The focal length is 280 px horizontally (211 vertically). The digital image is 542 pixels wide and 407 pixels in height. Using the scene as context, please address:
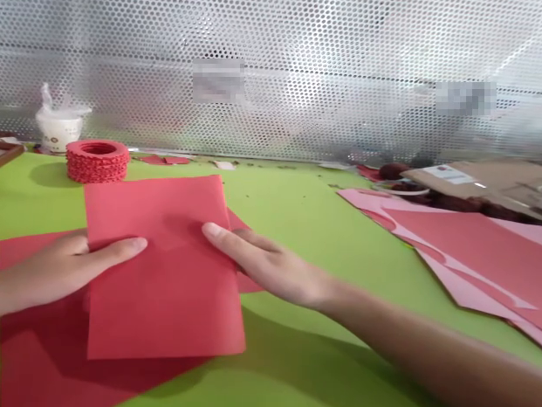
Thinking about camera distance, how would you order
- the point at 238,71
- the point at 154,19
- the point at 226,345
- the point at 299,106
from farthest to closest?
the point at 299,106 > the point at 238,71 > the point at 154,19 > the point at 226,345

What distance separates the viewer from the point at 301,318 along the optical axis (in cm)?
28.4

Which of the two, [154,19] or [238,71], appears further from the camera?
[238,71]

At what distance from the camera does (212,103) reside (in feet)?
2.109

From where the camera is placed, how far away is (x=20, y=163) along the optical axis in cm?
37.1

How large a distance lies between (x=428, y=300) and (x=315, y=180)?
1.226ft

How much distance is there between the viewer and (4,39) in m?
0.347

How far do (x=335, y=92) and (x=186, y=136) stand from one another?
378mm

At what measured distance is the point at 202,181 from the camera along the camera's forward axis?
213 mm

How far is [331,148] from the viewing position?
87.9cm

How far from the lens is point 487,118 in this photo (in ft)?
3.299

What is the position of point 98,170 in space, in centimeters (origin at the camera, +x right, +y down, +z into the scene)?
(-26.5, -6.6, 38.5)

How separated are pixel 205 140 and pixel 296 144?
9.91 inches

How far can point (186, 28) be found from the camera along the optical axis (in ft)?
1.579

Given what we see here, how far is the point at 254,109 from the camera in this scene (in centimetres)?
69.5

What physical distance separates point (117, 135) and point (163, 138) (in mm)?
123

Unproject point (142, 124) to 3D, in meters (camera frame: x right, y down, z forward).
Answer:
(-0.297, -0.258, 0.611)

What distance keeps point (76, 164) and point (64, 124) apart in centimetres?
17.5

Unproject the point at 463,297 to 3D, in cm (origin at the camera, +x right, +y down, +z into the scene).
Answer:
(17.5, 12.1, 40.3)

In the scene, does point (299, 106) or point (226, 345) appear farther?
point (299, 106)

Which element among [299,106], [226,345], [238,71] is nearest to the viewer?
[226,345]

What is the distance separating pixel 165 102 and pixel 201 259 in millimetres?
562
